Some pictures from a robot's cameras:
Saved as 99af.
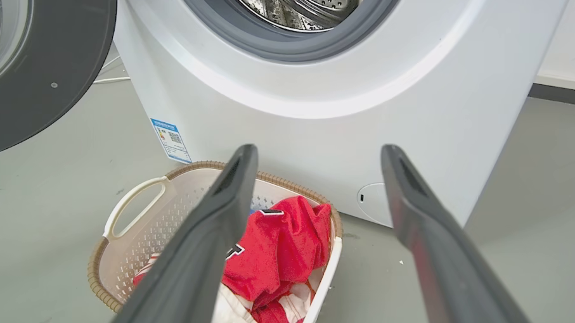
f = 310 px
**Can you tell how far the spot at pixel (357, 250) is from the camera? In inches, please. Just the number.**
22.1

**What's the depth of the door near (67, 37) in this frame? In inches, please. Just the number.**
16.6

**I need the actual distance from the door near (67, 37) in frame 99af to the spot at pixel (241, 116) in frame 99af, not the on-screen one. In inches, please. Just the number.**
10.0

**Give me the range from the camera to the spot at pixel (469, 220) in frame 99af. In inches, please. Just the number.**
22.5

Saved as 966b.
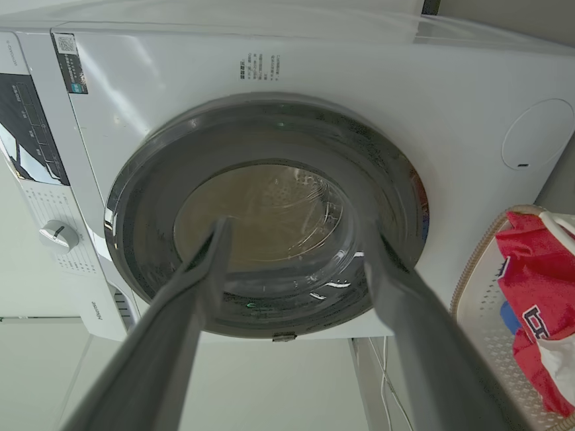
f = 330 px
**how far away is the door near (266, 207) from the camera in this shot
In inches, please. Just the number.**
22.4

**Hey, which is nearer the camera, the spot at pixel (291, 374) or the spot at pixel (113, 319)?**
spot at pixel (113, 319)

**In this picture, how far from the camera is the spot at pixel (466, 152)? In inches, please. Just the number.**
18.6

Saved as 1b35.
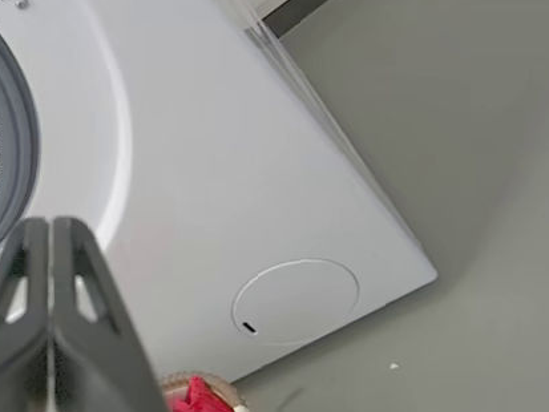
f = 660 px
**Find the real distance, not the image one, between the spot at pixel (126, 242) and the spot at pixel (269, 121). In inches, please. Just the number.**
6.0

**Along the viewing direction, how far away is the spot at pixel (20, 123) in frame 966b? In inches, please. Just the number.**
16.3

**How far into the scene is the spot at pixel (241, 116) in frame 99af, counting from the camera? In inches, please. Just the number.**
20.4

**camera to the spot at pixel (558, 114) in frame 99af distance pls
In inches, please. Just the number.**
29.9

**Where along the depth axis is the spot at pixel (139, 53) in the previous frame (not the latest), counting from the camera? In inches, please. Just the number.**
14.2

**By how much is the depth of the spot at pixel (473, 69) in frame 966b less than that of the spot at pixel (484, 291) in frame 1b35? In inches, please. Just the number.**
10.8

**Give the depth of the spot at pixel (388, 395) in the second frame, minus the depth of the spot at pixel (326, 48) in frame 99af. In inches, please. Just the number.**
35.3

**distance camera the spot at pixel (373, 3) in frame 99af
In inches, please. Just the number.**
12.6

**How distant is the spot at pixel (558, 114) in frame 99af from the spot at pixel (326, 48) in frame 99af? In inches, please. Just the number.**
30.4

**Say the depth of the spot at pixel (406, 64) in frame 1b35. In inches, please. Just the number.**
36.5

